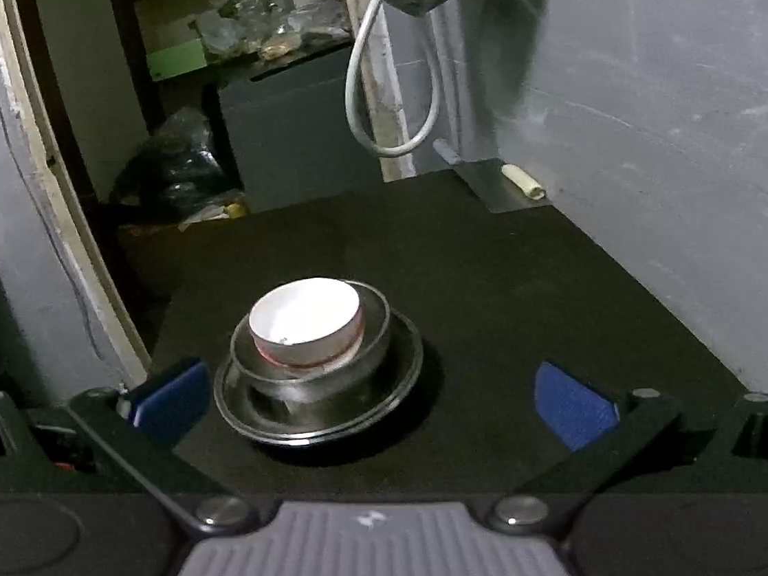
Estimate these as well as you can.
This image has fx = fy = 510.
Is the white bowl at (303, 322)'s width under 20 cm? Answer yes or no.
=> yes
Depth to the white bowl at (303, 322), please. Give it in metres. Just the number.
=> 0.369
